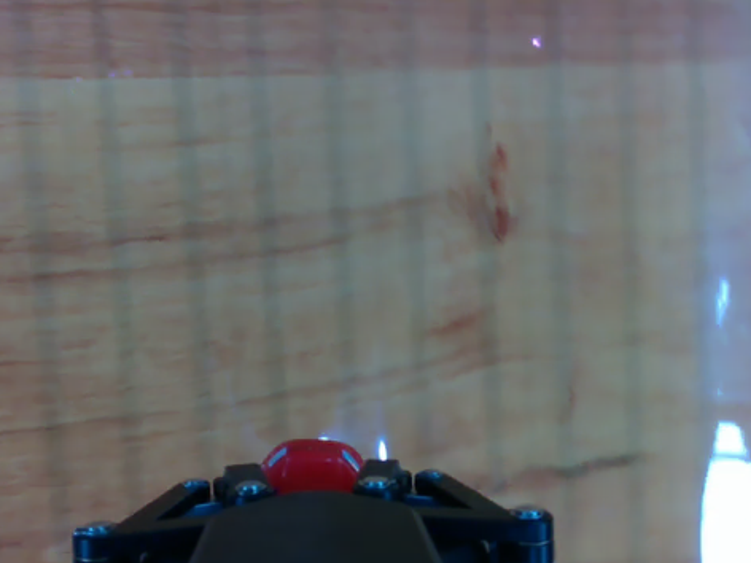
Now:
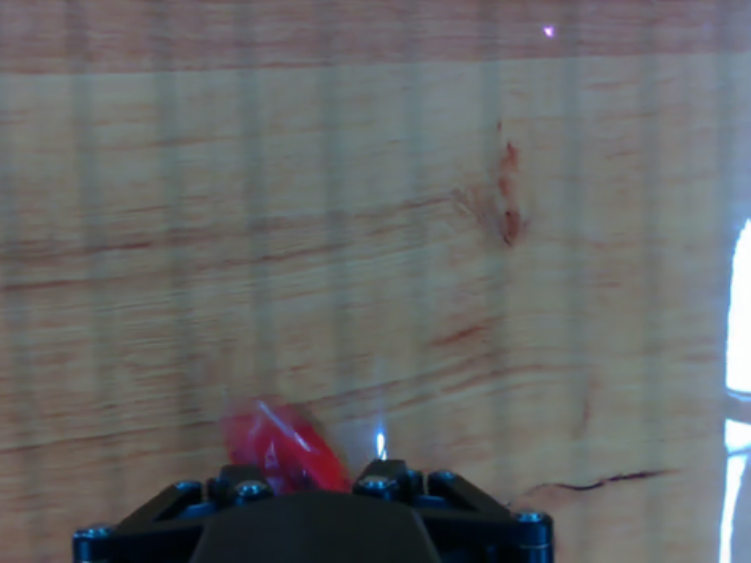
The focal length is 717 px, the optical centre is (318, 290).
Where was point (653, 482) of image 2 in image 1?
[634, 468]
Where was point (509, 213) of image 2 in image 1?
[499, 211]
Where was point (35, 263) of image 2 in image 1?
[62, 254]
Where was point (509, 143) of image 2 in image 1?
[499, 146]
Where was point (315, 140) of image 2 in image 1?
[321, 142]
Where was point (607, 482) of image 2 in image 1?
[591, 467]
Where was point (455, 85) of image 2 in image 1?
[450, 92]
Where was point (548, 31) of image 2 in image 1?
[534, 41]
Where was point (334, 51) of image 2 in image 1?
[339, 61]
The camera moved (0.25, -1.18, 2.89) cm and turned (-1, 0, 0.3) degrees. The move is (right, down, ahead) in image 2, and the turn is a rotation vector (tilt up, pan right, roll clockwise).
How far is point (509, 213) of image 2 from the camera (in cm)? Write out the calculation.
In image 1: (499, 211)
Lens distortion: small
With the camera's turn undone = (499, 211) rotated by (1, 0, -0.3) degrees = (499, 197)
Parallax in y = 197 − 213 = -16 px
Pixels from centre = 197 − 290 = -93 px
Depth = (focal length × move down − pixels from centre × move ahead) / parallax = (717 × (-1.18) − (-93) × 2.89) / (-16) = (-846.06 − (-268.77)) / (-16) = -577.29 / (-16) = 36.1 cm
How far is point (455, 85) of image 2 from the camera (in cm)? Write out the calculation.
In image 1: (450, 92)
Lens distortion: small
With the camera's turn undone = (450, 92) rotated by (1, 0, -0.3) degrees = (450, 78)
Parallax in y = 78 − 85 = -7 px, too small to triangulate
Depth by eye ≈ 36.2 cm
